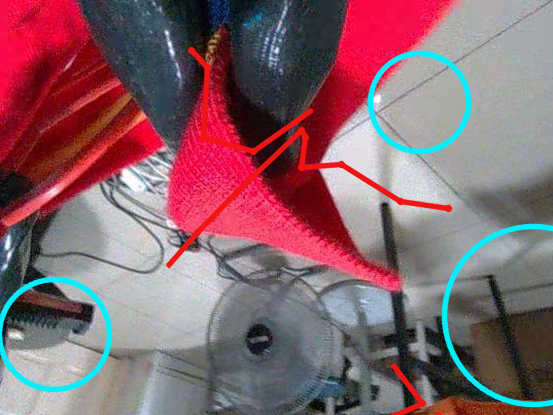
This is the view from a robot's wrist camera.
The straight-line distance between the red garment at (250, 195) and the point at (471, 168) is 105.6 centimeters.
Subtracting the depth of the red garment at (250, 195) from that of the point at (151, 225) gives 128.5 centimeters.
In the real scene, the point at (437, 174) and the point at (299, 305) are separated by 57.8 centimeters, point to point.
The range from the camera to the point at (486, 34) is 77.7 centimeters.
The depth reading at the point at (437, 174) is 103.0 centimeters.
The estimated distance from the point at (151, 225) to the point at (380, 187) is 73.1 centimeters.
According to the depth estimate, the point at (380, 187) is 109.6 centimeters from the camera.
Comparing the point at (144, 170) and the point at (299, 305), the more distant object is the point at (299, 305).
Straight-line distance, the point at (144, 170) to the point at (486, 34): 84.7 centimeters.
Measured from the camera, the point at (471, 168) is 100.2 centimeters away.
